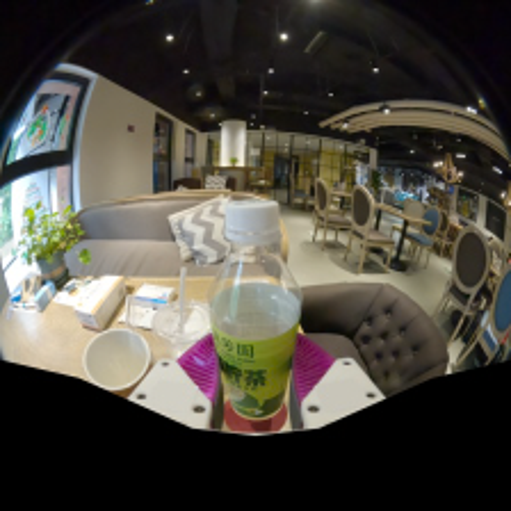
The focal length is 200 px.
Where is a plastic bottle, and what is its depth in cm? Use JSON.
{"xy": [254, 299], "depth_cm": 8.8}
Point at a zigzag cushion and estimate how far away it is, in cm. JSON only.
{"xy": [201, 231], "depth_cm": 114.1}
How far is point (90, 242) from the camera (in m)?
1.20
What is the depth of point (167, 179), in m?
3.82
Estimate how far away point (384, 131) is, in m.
3.71
